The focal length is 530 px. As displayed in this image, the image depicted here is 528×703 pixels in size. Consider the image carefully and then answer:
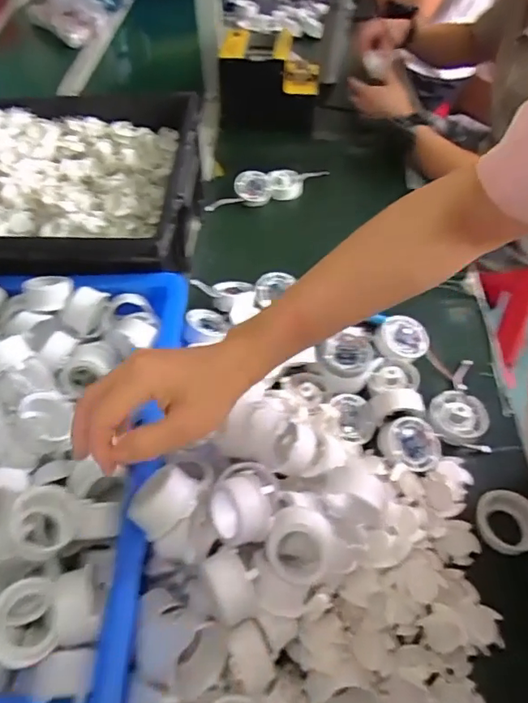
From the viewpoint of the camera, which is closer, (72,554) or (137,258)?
(72,554)

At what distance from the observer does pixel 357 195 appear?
900 millimetres

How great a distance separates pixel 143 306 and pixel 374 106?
61.6 cm

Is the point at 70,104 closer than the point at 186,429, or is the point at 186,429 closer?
the point at 186,429

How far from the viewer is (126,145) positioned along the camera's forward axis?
0.786m

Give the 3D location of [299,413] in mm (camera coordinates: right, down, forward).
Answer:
(35, 60, 577)

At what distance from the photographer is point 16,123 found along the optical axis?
0.725m

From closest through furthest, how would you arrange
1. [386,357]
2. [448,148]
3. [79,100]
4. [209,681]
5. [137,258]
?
[209,681], [137,258], [386,357], [79,100], [448,148]

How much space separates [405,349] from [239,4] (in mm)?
1088

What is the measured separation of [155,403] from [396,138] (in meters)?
0.708

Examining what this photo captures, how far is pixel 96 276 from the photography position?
60.8cm

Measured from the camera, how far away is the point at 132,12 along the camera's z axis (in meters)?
1.308

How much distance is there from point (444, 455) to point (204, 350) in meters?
0.341

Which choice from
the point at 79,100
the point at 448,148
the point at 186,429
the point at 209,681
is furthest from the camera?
the point at 448,148

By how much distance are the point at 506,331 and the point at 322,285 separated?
1.082 m

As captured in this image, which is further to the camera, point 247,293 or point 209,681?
point 247,293

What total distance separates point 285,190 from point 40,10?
37.38 inches

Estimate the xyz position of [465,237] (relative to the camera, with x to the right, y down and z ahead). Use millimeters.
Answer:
(149, -87, 402)

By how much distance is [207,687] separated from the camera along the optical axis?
0.460 meters

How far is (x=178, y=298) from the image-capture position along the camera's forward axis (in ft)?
2.013

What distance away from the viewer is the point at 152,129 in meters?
0.790

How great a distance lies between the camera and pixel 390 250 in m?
0.390

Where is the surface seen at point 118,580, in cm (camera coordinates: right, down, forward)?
(-11.6, 17.7, 44.8)
